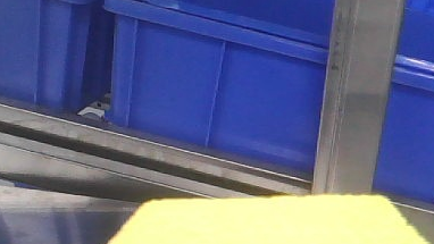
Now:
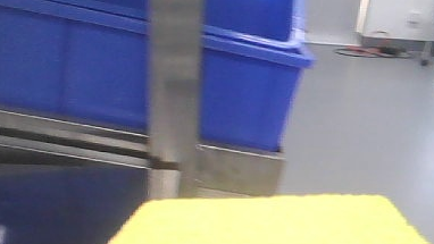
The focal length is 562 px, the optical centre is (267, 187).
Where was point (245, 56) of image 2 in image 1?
out of view
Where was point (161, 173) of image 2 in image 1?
hidden
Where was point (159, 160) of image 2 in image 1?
hidden
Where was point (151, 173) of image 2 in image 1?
hidden
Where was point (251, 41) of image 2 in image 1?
out of view
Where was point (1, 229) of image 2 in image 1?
out of view
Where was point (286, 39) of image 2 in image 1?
out of view
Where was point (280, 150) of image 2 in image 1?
out of view
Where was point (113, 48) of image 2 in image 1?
[278, 77]
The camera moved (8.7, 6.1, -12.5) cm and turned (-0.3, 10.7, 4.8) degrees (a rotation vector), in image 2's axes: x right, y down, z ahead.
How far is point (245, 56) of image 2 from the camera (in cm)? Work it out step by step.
Match in image 1: out of view, so can't triangulate
Depth by eye ≈ 75.1 cm
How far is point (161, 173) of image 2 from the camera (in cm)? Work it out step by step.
Match in image 1: hidden, so can't triangulate
Depth by eye ≈ 72.2 cm
